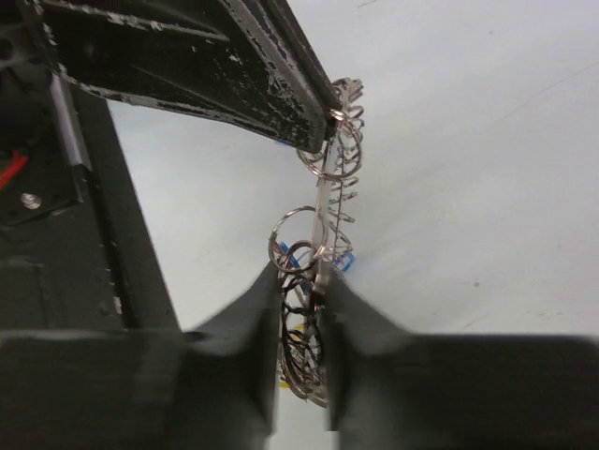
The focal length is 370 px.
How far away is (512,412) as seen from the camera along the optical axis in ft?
0.10

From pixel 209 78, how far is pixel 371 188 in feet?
0.86

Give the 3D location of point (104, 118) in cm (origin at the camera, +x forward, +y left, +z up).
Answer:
(38.6, 21.2, 11.6)

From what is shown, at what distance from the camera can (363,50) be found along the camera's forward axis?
405 mm

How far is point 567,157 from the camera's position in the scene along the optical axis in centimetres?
35.9

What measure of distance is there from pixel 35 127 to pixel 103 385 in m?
0.42

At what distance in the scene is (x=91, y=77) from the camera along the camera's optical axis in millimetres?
109

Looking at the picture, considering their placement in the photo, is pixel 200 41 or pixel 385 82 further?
pixel 385 82

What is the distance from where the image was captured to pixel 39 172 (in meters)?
0.35

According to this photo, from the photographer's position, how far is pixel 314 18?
42.1 cm

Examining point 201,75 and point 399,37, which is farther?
point 399,37

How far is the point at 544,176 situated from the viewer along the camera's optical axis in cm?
35.2

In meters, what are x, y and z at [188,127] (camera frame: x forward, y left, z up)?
(0.375, 0.118, 0.103)

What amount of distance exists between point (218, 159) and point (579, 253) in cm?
34.7

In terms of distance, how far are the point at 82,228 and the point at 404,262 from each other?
29.5 cm

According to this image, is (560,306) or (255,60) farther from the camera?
(560,306)

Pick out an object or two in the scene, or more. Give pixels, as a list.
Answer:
- keyring (329, 201)

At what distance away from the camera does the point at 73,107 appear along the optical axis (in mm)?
392
